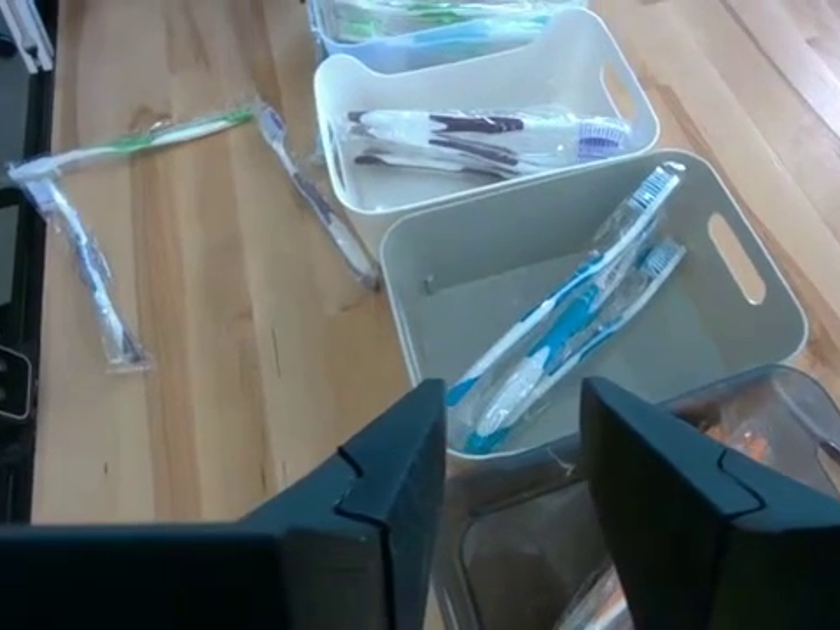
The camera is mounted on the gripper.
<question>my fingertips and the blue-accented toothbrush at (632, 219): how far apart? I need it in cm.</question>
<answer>23.4 cm</answer>
